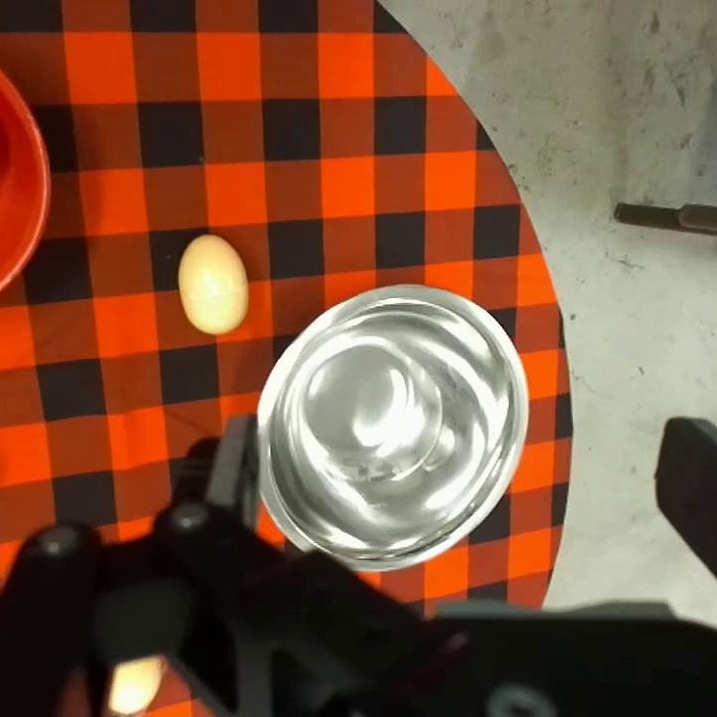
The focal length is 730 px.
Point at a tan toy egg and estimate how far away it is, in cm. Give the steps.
Location: (213, 272)
Opposite edges: (203, 235), (222, 333)
Size in the image = √((222 − 203)² + (333 − 235)²) = 100 px
True size ≈ 6.4 cm
Depth = focal length × true size / size in the image = 730 × 6.4 / 100 = 46.7 cm
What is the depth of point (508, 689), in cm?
7.4
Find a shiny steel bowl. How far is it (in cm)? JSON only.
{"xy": [394, 406], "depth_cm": 56.5}
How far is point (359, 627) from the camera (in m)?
0.086
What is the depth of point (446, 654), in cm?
8.1
